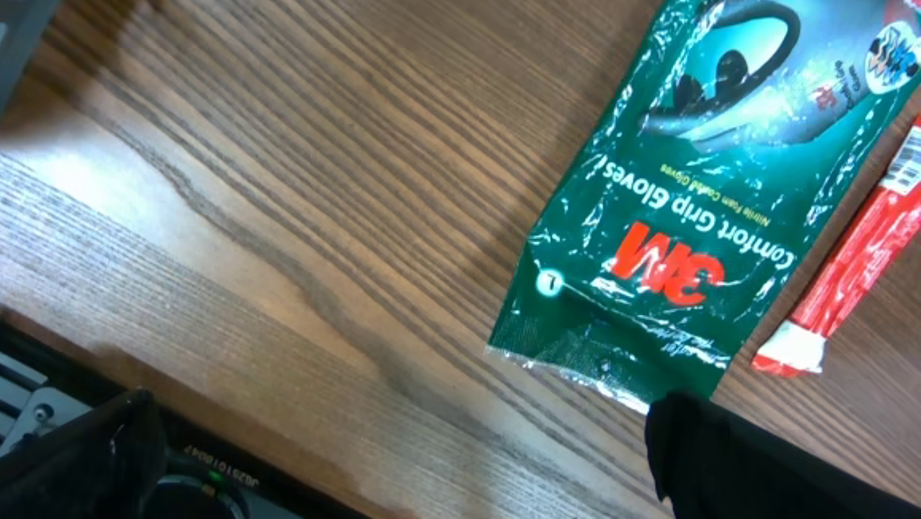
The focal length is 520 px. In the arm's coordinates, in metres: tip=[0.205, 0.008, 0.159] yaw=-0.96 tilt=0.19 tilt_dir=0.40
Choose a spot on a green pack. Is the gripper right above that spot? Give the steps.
Green pack: at (770, 81)
Going straight down, the gripper lands at: (397, 207)
Offset right in the image ≈ 0.171 m
Offset up in the image ≈ 0.065 m
Image right, in the arm's axes = (cos(yaw), sin(yaw)) = (cos(-0.96), sin(-0.96)) = (0.574, -0.819)
Image up, in the arm's axes = (-sin(yaw), cos(yaw)) = (0.819, 0.574)
Move = offset right × image right + offset up × image up = 0.171 × (0.574, -0.819) + 0.065 × (0.819, 0.574) = (0.151, -0.103) m
New position = tip + move = (0.205, 0.008) + (0.151, -0.103) = (0.356, -0.095) m
Distance to move = √(0.151² + (-0.103)²) = 0.183 m
Lined up (within 0.02 m)? 0.183 ≥ 0.02, so no
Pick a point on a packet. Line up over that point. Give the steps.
Packet: at (880, 233)
Going straight down, the gripper lands at: (397, 207)
Offset right in the image ≈ 0.254 m
Offset up in the image ≈ -0.010 m
Image right, in the arm's axes = (cos(yaw), sin(yaw)) = (cos(-0.96), sin(-0.96)) = (0.574, -0.819)
Image up, in the arm's axes = (-sin(yaw), cos(yaw)) = (0.819, 0.574)
Move = offset right × image right + offset up × image up = 0.254 × (0.574, -0.819) + (-0.010) × (0.819, 0.574) = (0.138, -0.214) m
New position = tip + move = (0.205, 0.008) + (0.138, -0.214) = (0.343, -0.206) m
Distance to move = √(0.138² + (-0.214)²) = 0.255 m
Already lined up (within 0.02 m)? 0.255 ≥ 0.02, so no
